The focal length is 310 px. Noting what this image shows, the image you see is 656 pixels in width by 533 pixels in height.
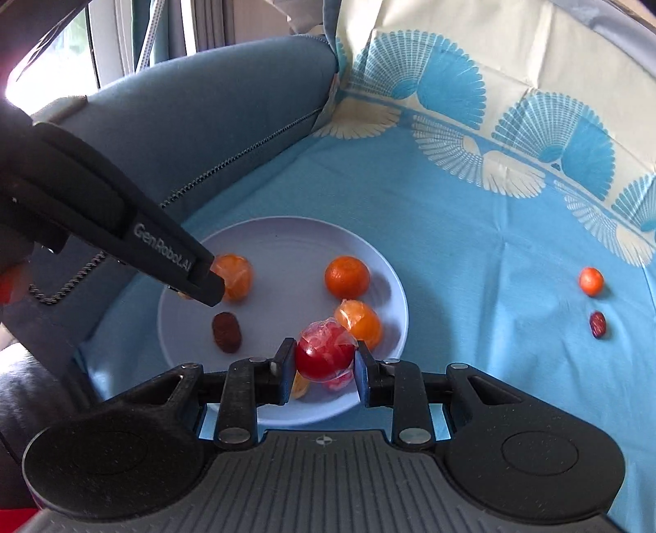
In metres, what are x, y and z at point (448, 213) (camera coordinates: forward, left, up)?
(0.358, -0.152, 0.077)

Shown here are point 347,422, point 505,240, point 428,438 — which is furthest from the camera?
point 505,240

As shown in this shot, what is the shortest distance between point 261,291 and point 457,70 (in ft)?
1.631

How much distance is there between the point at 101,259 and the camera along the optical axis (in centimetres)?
21.7

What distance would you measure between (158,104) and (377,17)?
0.428 m

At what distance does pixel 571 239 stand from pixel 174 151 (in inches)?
20.66

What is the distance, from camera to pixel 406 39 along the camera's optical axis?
414mm

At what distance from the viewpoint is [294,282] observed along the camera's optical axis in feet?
0.866

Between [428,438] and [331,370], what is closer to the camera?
[428,438]

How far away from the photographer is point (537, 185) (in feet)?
1.384

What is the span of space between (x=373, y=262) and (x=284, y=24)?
813 mm

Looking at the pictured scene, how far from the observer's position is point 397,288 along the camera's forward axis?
0.249 metres

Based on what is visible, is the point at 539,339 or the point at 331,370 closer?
the point at 331,370

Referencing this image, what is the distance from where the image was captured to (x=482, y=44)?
14.43 inches

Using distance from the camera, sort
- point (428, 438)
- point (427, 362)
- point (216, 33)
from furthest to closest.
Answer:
1. point (216, 33)
2. point (427, 362)
3. point (428, 438)

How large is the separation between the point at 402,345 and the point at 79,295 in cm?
25.9

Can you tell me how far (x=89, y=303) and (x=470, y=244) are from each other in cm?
38.9

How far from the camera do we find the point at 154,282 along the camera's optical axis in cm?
24.4

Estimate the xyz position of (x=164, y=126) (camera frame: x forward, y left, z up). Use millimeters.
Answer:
(249, 161, 149)

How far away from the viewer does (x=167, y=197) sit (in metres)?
0.275

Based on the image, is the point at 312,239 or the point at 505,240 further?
the point at 505,240

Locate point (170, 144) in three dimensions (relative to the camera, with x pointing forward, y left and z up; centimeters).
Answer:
(25.9, 15.6, 13.1)

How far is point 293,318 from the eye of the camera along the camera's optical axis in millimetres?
242
